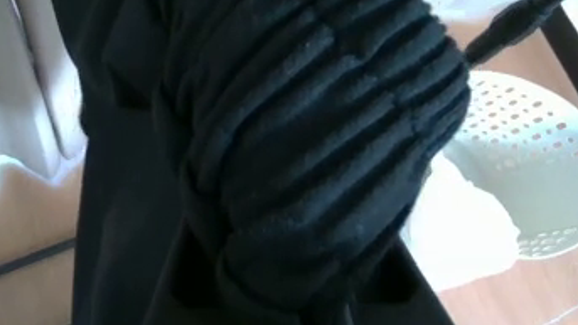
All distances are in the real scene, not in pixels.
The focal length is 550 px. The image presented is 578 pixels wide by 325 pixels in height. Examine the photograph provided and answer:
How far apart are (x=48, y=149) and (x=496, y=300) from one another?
1121 millimetres

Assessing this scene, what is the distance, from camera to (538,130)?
1.271 m

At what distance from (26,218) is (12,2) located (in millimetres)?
638

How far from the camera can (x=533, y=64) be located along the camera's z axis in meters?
1.672

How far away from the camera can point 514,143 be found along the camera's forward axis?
1325 mm

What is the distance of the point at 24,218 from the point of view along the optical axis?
112.5 cm

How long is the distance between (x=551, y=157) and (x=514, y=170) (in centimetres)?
9.8

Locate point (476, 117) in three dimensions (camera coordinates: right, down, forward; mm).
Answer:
(416, -104, 1277)

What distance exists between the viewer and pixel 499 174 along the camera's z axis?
140.2 centimetres

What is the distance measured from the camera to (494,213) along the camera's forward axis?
3.647 ft

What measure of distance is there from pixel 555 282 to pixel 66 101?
50.32 inches

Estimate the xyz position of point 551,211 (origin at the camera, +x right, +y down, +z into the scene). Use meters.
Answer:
(0.562, 0.104, 1.237)

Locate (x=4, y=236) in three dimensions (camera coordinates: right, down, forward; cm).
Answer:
(-60.4, 15.6, 110.0)

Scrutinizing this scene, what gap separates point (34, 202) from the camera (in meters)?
1.141

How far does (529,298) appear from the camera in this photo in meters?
1.444

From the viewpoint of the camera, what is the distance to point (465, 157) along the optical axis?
136.2cm

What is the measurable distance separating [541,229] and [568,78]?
70.5 cm
